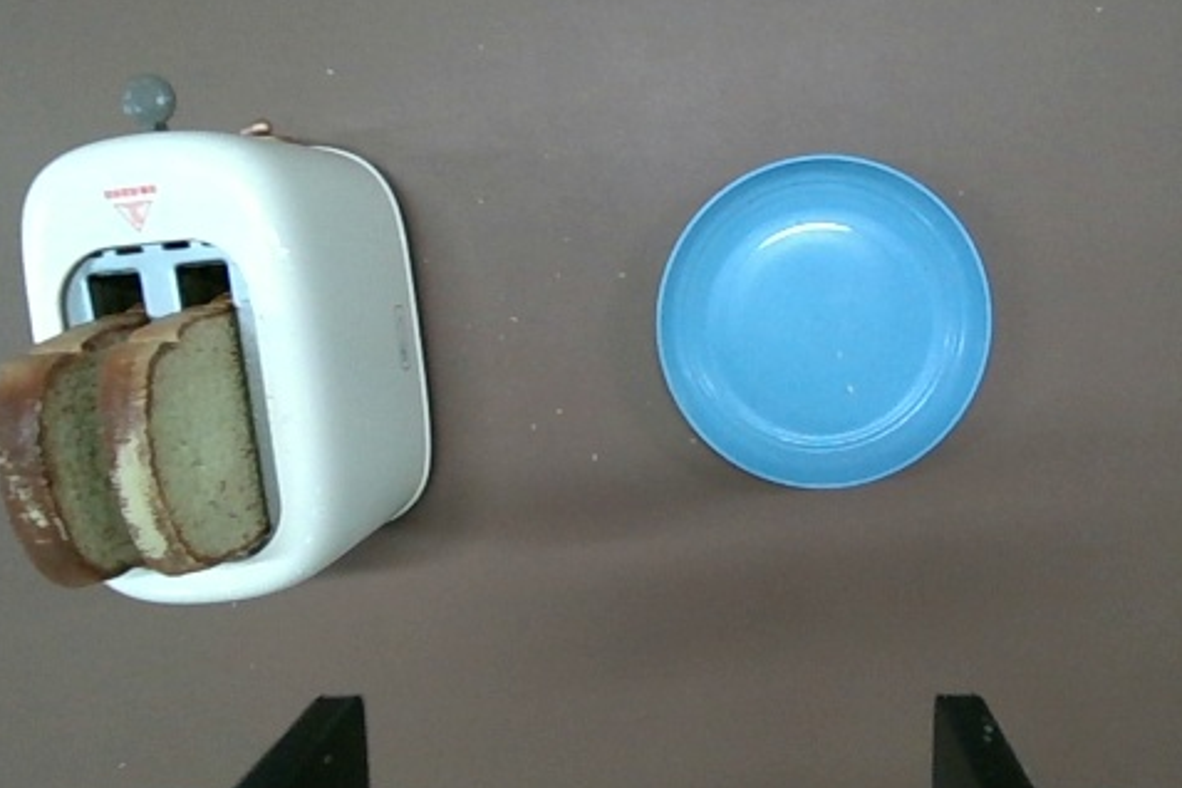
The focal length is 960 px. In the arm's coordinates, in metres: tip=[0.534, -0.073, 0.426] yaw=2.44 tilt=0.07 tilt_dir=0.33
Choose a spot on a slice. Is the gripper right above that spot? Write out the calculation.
Slice: pixel (48, 442)
Spot straight below the gripper: (721, 354)
Gap right in the picture ≈ -0.257 m
Gap up in the picture ≈ 0.002 m
Picture right, in the arm's axes = (cos(yaw), sin(yaw)) = (cos(2.44), sin(2.44)) = (-0.764, 0.645)
Picture up, in the arm's axes = (-sin(yaw), cos(yaw)) = (-0.645, -0.764)
Move = gap right * picture right + gap up * picture up = -0.257 * (-0.764, 0.645) + 0.002 * (-0.645, -0.764) = (0.195, -0.167) m
New position = tip + move = (0.534, -0.073) + (0.195, -0.167) = (0.729, -0.240) m
Length of the move = sqrt(0.195^2 + (-0.167)^2) = 0.257 m
Lined up (within 0.02 m)? 0.257 >= 0.02, so no
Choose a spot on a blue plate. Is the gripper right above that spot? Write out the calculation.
Blue plate: pixel (823, 306)
Spot straight below the gripper: (721, 354)
Gap right in the picture ≈ 0.063 m
Gap up in the picture ≈ 0.028 m
Picture right, in the arm's axes = (cos(yaw), sin(yaw)) = (cos(2.44), sin(2.44)) = (-0.764, 0.645)
Picture up, in the arm's axes = (-sin(yaw), cos(yaw)) = (-0.645, -0.764)
Move = gap right * picture right + gap up * picture up = 0.063 * (-0.764, 0.645) + 0.028 * (-0.645, -0.764) = (-0.066, 0.019) m
New position = tip + move = (0.534, -0.073) + (-0.066, 0.019) = (0.468, -0.054) m
Length of the move = sqrt((-0.066)^2 + 0.019^2) = 0.069 m
Lined up (within 0.02 m)? 0.069 >= 0.02, so no
